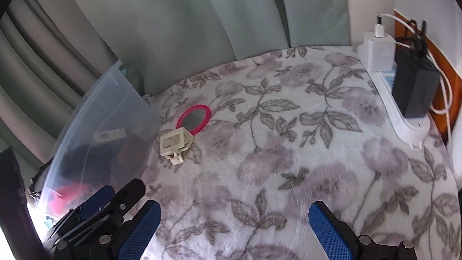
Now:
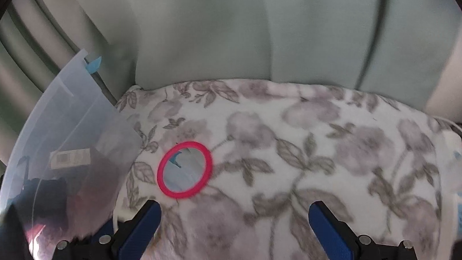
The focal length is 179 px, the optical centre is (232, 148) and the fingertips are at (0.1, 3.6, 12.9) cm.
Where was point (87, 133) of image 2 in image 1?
[122, 117]
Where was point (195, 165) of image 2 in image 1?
[199, 115]
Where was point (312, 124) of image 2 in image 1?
[265, 74]
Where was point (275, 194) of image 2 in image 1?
[249, 109]
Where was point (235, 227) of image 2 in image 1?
[229, 132]
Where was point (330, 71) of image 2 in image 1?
[268, 42]
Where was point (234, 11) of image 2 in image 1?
[204, 26]
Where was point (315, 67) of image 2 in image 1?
[258, 43]
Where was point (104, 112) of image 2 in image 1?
[134, 100]
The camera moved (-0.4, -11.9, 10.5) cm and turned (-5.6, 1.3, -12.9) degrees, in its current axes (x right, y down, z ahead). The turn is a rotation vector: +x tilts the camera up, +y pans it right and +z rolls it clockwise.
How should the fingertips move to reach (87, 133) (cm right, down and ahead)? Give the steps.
Match in image 1: (122, 117)
Lens distortion: too large to triangulate
Estimated depth ~ 15.5 cm
Right of the camera ~ -16.6 cm
Down from the camera ~ -1.7 cm
From the fingertips = (right, down, depth) - fingertips = (-16.6, -1.7, 15.5) - (0.1, 3.6, 12.9) = (-16.7, -5.3, 2.6) cm
Between the fingers? no
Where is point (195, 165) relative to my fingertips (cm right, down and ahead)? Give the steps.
Match in image 1: (199, 115)
Lens distortion: small
Corrected for the turn = (199, 115) rotated by (5.6, -1.3, 12.9) degrees = (204, 89)
Shift in y = 89 - 165 = -76 px
Pixels from centre = 89 - 148 = -59 px
Depth = (focal length * move down - pixels from centre * move ahead) / shift = (179 * (-11.9) - (-59) * 10.5) / (-76) = (-2130.1 - (-619.5)) / (-76) = -1510.6 / (-76) = 19.9 cm
Right of the camera = (x - centre x) * depth / focal length = (195 - 232) * 19.9 / 179 = -4.1 cm
Down from the camera = (y - centre y) * depth / focal length = (165 - 148) * 19.9 / 179 = 1.9 cm
From the fingertips = (right, down, depth) - fingertips = (-4.1, 1.9, 19.9) - (0.1, 3.6, 12.9) = (-4.2, -1.7, 7.0) cm
Between the fingers? no
